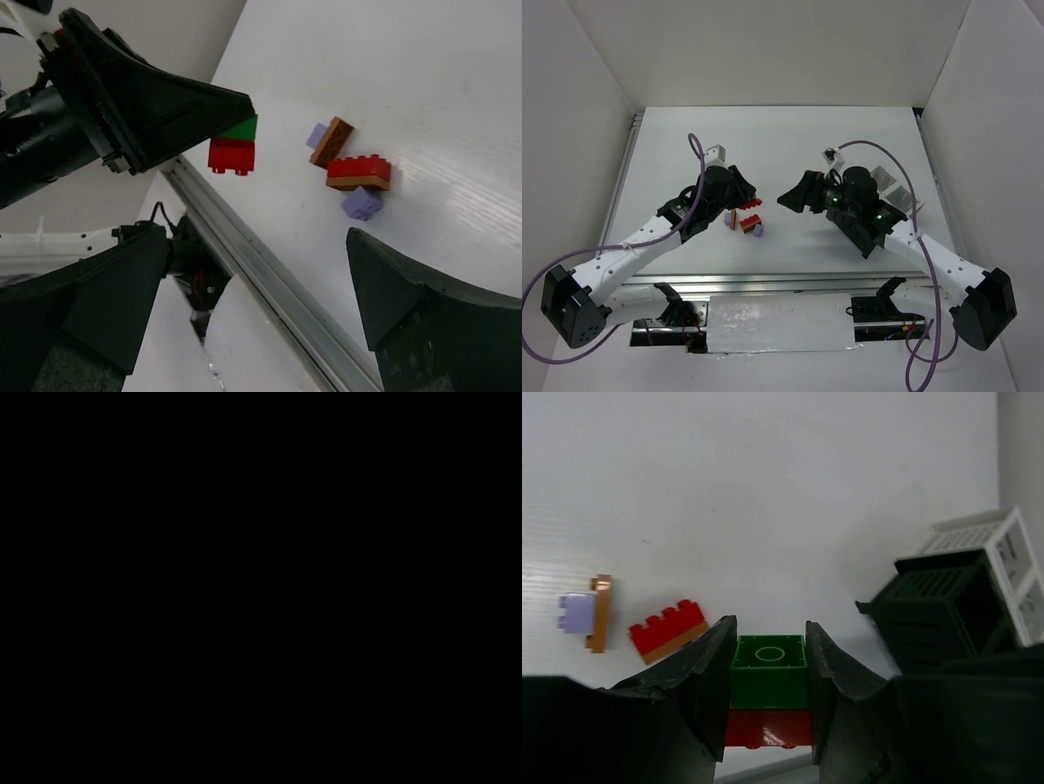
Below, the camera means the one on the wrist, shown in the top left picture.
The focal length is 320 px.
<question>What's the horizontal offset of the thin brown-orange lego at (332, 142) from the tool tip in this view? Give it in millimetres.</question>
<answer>Right: 84 millimetres.</answer>
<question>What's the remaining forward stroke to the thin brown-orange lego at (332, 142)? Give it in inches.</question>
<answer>8.8 inches.</answer>
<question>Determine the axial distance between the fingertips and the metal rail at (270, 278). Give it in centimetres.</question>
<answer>12.0 centimetres.</answer>
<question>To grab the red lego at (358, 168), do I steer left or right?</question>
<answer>Right.</answer>
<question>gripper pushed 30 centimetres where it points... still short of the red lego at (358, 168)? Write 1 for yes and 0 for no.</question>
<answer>0</answer>
